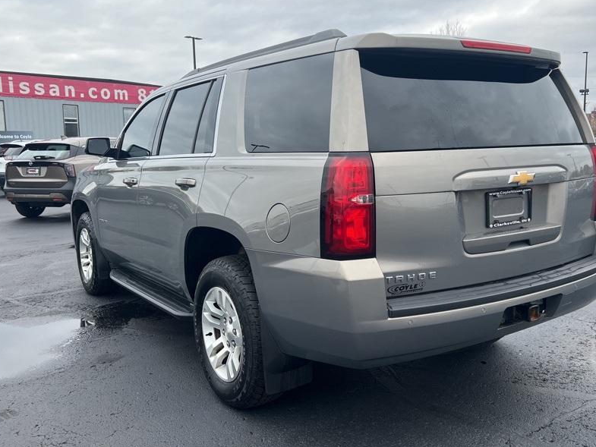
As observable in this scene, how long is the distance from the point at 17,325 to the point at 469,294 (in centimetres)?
390

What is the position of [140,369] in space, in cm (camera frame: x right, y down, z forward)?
(-104, 97, 394)

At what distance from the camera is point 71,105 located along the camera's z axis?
27.1 meters

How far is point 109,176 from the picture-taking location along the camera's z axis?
16.6ft

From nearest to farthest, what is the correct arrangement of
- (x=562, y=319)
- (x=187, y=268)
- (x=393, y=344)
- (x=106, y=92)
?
(x=393, y=344) < (x=187, y=268) < (x=562, y=319) < (x=106, y=92)

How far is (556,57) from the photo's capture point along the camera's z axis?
3353 millimetres

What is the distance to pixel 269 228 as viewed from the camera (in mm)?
2868

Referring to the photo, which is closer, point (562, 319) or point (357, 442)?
point (357, 442)

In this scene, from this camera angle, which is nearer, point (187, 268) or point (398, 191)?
point (398, 191)

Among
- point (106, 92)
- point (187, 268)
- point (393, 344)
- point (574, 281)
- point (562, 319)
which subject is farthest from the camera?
point (106, 92)

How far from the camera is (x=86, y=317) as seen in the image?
518 centimetres

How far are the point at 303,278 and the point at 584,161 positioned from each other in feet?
6.04

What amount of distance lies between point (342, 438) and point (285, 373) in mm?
430

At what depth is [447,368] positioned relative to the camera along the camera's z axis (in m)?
3.78

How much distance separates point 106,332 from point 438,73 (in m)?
3.30

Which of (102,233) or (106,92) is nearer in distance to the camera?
(102,233)

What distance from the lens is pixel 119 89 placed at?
28.9 meters

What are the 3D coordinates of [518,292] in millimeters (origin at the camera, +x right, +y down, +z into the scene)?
(1080, 338, 2850)

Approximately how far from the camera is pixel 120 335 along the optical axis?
15.3ft

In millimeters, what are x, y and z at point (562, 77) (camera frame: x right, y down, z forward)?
(1599, -887, 3498)

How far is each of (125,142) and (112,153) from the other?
16 centimetres

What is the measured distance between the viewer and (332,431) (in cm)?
302

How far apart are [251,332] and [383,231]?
0.91 metres
